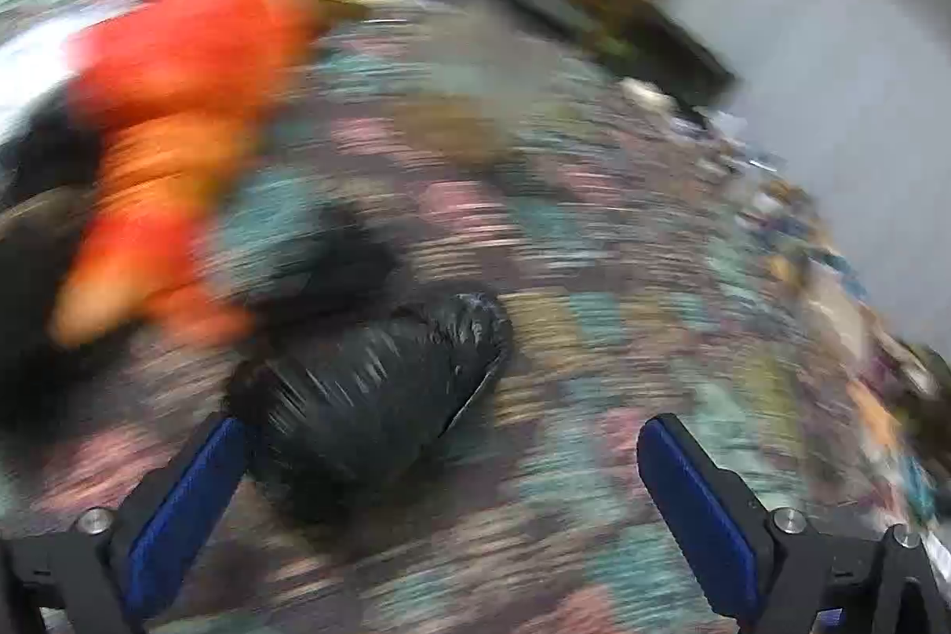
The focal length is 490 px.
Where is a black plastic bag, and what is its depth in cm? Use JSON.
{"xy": [342, 412], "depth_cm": 11.4}
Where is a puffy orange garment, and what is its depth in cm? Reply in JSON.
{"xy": [180, 79], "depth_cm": 16.0}
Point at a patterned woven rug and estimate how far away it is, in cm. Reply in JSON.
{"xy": [525, 610], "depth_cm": 13.4}
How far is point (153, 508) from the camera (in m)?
0.069
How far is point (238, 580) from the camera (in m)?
0.106
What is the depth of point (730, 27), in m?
2.447
